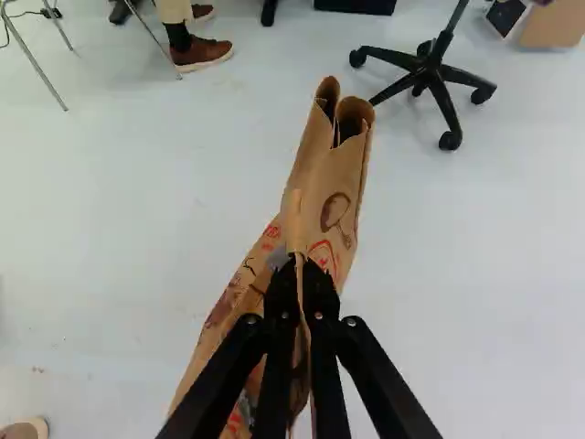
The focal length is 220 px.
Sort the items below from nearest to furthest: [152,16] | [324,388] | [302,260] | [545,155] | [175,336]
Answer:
[324,388] → [302,260] → [175,336] → [545,155] → [152,16]

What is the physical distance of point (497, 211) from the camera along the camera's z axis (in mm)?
812

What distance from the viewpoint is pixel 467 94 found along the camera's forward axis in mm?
1034

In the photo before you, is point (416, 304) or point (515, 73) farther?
point (515, 73)

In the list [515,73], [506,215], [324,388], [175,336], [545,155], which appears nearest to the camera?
[324,388]

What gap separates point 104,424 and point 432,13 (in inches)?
95.64

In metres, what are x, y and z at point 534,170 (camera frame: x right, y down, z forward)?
(0.978, -0.243, 0.882)

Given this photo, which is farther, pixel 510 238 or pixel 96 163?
pixel 96 163

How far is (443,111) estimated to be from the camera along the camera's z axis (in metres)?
0.845

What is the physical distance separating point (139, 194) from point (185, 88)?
58.2cm

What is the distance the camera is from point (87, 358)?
2.027ft

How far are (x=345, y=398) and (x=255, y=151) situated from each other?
0.898 metres

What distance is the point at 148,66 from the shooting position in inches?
42.66

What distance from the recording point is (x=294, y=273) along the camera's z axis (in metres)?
0.167

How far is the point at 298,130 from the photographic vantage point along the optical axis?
933 millimetres

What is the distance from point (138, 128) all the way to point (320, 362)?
1202 mm

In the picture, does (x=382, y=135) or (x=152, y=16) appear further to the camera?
(x=152, y=16)

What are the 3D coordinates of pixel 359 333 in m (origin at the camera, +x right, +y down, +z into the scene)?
(0.032, 0.056, 0.117)

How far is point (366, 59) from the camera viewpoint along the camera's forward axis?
44.00 inches

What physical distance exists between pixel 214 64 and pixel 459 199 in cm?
129.0

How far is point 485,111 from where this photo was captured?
99.7cm

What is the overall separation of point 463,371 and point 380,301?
301 millimetres

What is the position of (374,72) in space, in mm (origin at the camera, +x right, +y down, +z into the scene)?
(369, -784, 1083)
